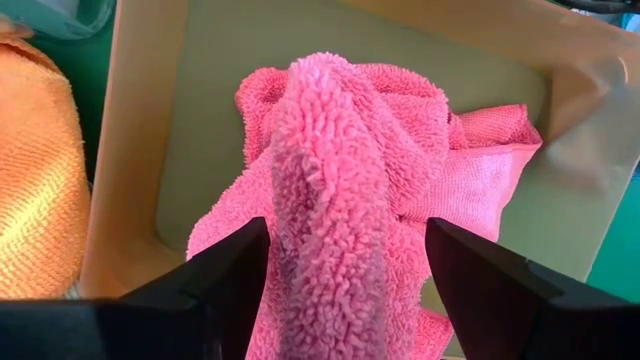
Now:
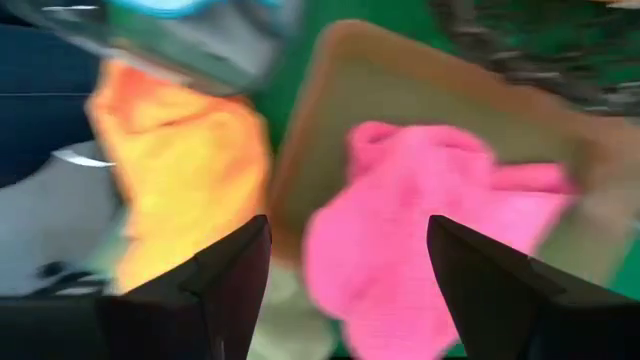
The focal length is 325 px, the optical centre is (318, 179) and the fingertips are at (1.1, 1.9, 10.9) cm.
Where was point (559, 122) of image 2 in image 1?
[525, 44]
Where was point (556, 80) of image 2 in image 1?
out of view
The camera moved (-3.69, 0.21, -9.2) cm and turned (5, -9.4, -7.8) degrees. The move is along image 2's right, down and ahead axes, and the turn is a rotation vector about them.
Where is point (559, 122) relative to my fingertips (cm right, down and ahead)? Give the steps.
Same point in image 1: (525, 44)
Lens distortion: small
Without the rotation = (525, 44) rotated by (-5, 9.4, 7.8) degrees = (618, 96)
Shift in x = 618 - 559 = 59 px
Pixels from centre = 618 - 318 = 300 px
Depth = (focal length × move right - pixels from centre × move ahead) / shift = (325 × (-3.69) - 300 × (-9.2)) / 59 = (-1199.25 - (-2760)) / 59 = 1560.75 / 59 = 26.5 cm
Right of the camera ≈ 20.0 cm
Down from the camera ≈ -4.7 cm
Offset = (right, down, depth) - fingertips = (20.0, -4.7, 26.5) - (1.1, 1.9, 10.9) = (18.9, -6.6, 15.6) cm
Between the fingers? no
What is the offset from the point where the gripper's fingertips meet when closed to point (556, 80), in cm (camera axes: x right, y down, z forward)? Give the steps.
Same point in image 1: out of view, so can't triangulate
Depth by eye ≈ 18.7 cm
Right of the camera ≈ 13.9 cm
Down from the camera ≈ -5.8 cm
Offset = (right, down, depth) - fingertips = (13.9, -5.8, 18.7) - (1.1, 1.9, 10.9) = (12.8, -7.7, 7.8) cm
Between the fingers? no
